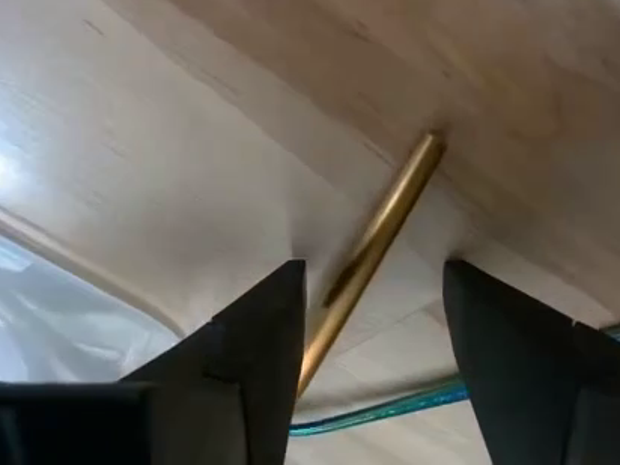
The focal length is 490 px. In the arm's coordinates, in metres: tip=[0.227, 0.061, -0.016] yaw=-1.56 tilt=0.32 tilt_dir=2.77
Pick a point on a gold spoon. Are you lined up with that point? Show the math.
Gold spoon: at (381, 249)
Spot straight below the gripper: (382, 283)
Error right in the image ≈ -0.001 m
Error up in the image ≈ 0.014 m
Image right, in the arm's axes = (cos(yaw), sin(yaw)) = (cos(-1.56), sin(-1.56)) = (0.011, -1.000)
Image up, in the arm's axes = (-sin(yaw), cos(yaw)) = (1.000, 0.011)
Move = error right · image right + error up · image up = -0.001 · (0.011, -1.000) + 0.014 · (1.000, 0.011) = (0.014, 0.001) m
New position = tip + move = (0.227, 0.061) + (0.014, 0.001) = (0.241, 0.062) m
Distance to move = √(0.014² + 0.001²) = 0.014 m
Lined up (within 0.02 m)? 0.014 < 0.02, so yes
